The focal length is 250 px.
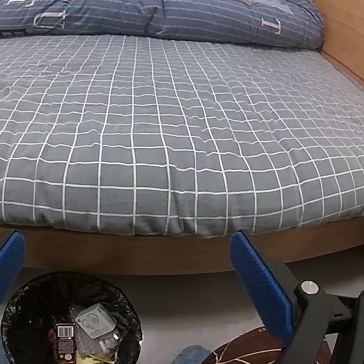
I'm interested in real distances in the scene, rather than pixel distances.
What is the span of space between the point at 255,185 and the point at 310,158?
15.0cm

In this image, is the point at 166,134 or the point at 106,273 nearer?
the point at 166,134

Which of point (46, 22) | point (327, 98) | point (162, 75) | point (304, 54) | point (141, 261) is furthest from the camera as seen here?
point (304, 54)

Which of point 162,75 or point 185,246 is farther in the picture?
point 162,75

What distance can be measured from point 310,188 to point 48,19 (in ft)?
3.525

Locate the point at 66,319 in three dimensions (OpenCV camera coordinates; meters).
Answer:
(-0.267, 0.351, 0.518)

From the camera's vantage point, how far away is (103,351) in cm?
51.6

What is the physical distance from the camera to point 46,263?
1.473 feet

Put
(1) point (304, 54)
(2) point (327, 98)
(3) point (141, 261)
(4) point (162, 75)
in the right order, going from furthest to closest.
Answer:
(1) point (304, 54), (2) point (327, 98), (4) point (162, 75), (3) point (141, 261)

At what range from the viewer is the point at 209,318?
0.700 m

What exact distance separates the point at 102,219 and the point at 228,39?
0.983 metres

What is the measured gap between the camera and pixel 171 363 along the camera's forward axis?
587mm

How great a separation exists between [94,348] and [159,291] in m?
0.275

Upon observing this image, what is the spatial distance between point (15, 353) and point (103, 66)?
739mm

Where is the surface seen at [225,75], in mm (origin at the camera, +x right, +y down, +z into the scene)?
(138, -303, 687)

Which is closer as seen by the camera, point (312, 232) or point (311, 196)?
point (311, 196)

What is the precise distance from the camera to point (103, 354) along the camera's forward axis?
51.3cm

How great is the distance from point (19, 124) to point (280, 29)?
1163 millimetres

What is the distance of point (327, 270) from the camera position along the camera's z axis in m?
0.862

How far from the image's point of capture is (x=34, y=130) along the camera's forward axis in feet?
1.256

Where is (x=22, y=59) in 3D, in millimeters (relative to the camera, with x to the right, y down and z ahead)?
(-493, -391, 625)

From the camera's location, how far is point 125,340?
17.98 inches

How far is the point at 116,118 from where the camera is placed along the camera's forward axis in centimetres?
44.4
